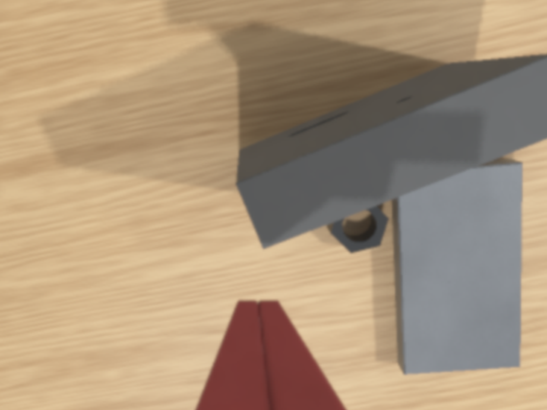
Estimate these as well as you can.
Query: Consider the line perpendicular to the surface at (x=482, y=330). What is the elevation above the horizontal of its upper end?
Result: 90 degrees.
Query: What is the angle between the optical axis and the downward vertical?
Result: 12 degrees.
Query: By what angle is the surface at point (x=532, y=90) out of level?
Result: 0 degrees.
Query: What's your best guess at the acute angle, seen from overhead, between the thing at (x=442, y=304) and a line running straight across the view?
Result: 86 degrees.
